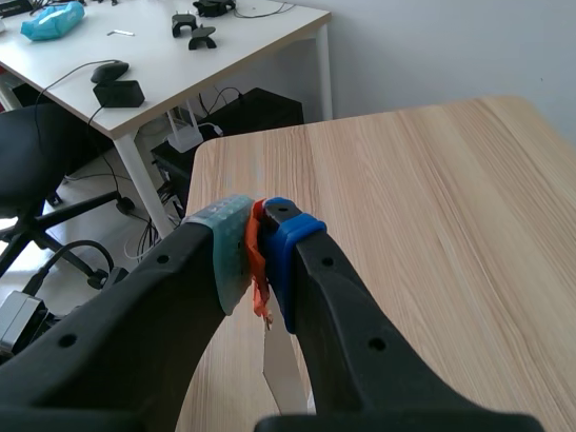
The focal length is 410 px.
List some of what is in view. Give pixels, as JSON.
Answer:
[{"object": "plate", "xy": [285, 374]}]

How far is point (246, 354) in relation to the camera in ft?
1.50

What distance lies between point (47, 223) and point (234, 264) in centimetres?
169.1

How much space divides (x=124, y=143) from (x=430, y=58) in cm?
75.0

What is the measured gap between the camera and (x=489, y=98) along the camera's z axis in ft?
2.38

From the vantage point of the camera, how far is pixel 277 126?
1.26 metres

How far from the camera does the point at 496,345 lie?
41.8cm

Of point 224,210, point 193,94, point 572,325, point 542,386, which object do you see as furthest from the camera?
point 193,94

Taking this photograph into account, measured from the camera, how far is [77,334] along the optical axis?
6.6cm

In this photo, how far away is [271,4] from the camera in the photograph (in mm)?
1220

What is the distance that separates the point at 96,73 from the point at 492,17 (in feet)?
2.94

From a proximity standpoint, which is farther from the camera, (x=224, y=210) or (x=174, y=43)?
(x=174, y=43)

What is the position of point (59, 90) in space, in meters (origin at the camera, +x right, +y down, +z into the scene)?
(-0.554, -0.306, 0.993)

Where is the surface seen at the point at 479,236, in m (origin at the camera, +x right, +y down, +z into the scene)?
(0.244, 0.026, 0.519)

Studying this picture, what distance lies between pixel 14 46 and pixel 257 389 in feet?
4.51

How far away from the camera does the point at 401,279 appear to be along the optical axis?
49.2 cm

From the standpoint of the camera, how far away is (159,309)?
81 mm

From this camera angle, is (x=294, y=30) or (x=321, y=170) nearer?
(x=321, y=170)
